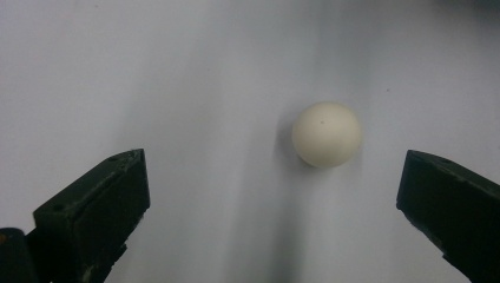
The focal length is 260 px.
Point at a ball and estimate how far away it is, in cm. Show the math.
Location: (326, 135)
Opposite edges: (295, 150), (357, 119)
Span in the image = √((357 − 295)² + (150 − 119)²) = 69 px
True span ≈ 3.8 cm
Distance = focal length × true span ÷ span in the image = 260 × 3.8 ÷ 69 = 14.3 cm
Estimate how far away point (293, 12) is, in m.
0.214
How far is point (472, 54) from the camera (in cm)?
19.3
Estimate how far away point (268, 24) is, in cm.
21.1
